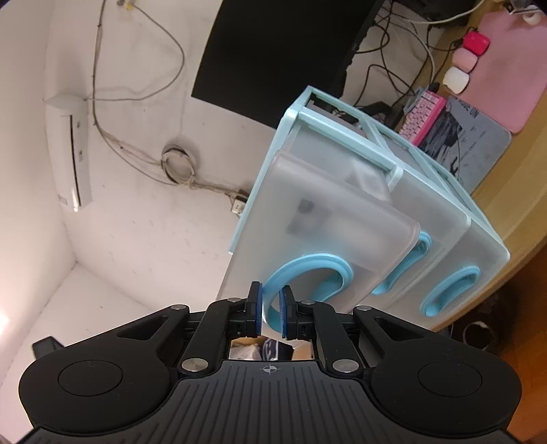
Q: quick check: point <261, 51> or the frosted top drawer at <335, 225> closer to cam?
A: frosted top drawer at <335, 225>
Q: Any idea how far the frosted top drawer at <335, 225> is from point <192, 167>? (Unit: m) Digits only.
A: 1.078
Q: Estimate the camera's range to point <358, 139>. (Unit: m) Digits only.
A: 0.168
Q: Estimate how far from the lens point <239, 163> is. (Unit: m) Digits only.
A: 1.048
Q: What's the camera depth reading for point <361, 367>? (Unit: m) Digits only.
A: 0.055
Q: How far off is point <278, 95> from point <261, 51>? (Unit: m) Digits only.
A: 0.120
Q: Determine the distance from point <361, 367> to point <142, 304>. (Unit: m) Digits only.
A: 2.805
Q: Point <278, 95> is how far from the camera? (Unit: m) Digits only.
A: 0.563
